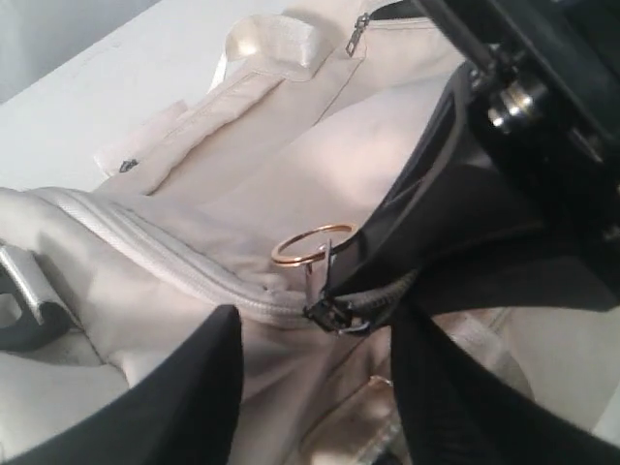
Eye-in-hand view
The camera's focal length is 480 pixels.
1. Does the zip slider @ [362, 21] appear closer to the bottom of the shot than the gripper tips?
No.
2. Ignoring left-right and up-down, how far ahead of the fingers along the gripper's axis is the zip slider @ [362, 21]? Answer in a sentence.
The fingertips would draw level with the zip slider @ [362, 21] after a forward move of 33.9 cm.
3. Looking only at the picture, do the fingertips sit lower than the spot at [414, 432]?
No.
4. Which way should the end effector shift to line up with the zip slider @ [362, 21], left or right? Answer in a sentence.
With respect to the fingers, the zip slider @ [362, 21] is located on the right.
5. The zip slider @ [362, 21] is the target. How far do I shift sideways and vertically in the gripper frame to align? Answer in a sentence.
In gripper coordinates, pointing the fingers straight at the zip slider @ [362, 21] calls for a shift of 4.5 cm to the right and 8.0 cm up.
